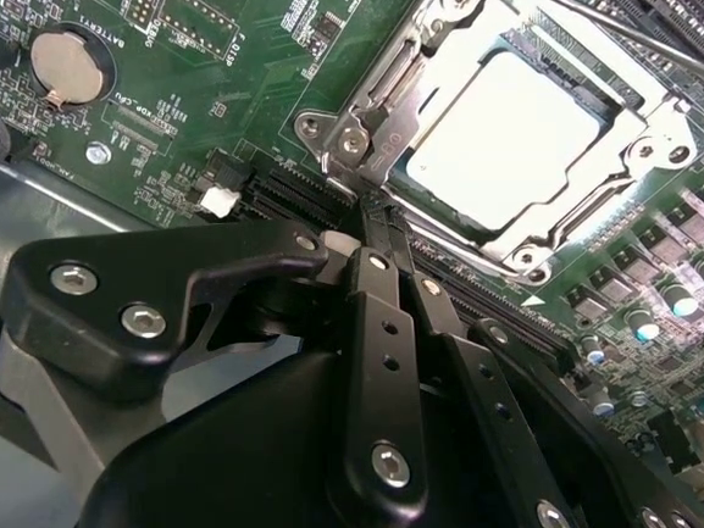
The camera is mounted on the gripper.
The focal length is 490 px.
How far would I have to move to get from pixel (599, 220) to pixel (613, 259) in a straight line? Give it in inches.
0.7

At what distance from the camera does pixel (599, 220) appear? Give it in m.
0.157

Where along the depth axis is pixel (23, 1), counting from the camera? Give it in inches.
5.0

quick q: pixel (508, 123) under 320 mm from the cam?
Yep.

